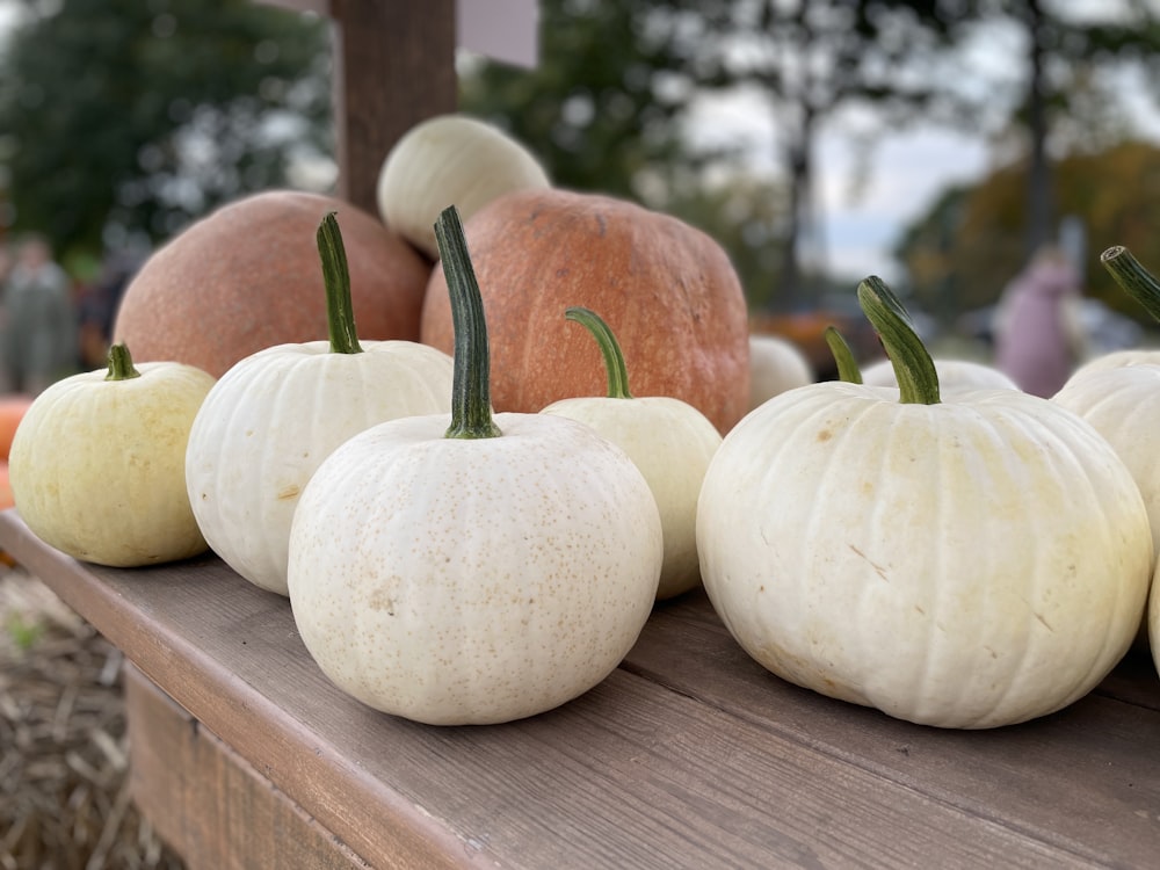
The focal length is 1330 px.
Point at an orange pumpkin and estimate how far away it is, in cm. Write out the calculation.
Position in the image: (610, 281)
Edge pixels: (434, 269), (747, 341)
Apparent size = sqrt((747 - 434)^2 + (341 - 269)^2) = 321 px
Real size ≈ 30.0 cm
Depth = focal length * real size / apparent size = 1330 * 30.0 / 321 = 124.3 cm
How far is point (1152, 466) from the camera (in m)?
0.931
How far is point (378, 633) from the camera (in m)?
0.842
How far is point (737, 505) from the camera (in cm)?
91.6
